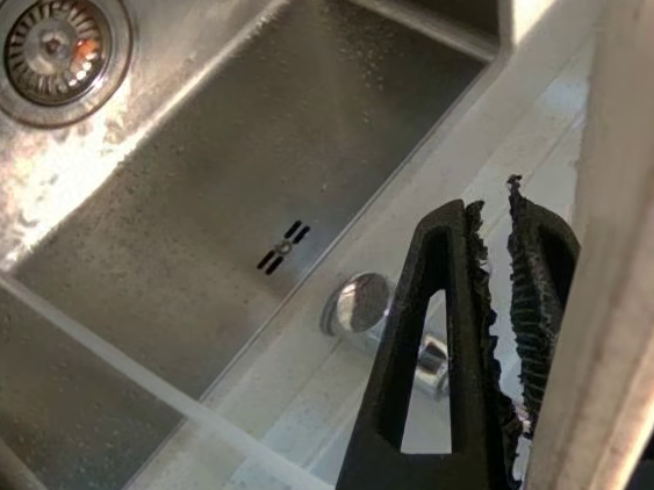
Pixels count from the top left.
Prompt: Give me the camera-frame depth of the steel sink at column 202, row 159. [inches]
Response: 25.0 inches.

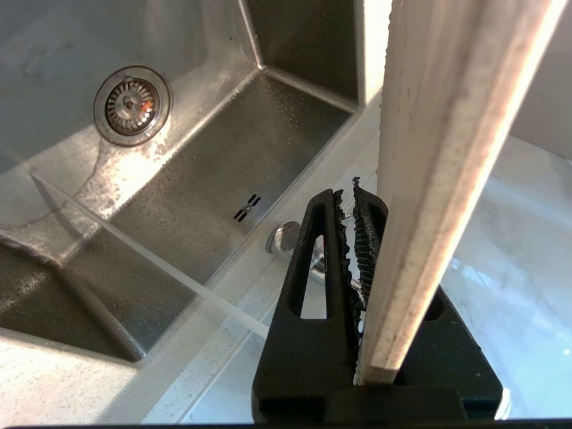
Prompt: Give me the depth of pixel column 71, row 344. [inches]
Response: 15.5 inches.

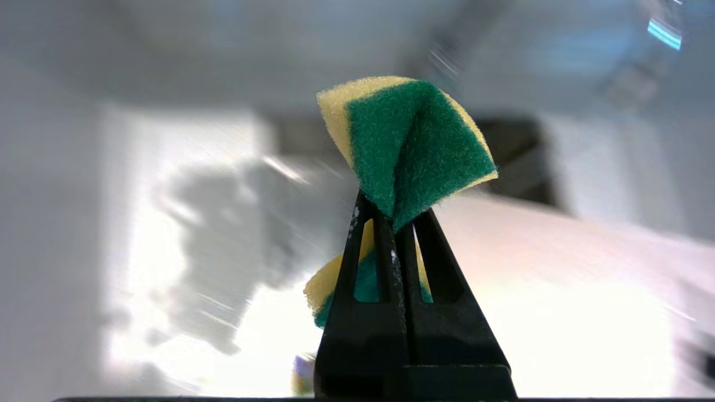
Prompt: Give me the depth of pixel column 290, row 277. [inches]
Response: 19.4 inches.

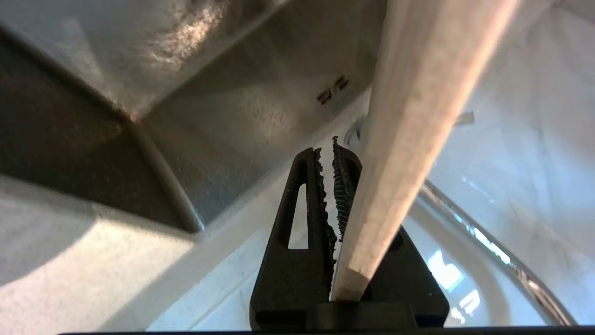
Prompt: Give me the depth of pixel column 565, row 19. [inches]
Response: 19.4 inches.

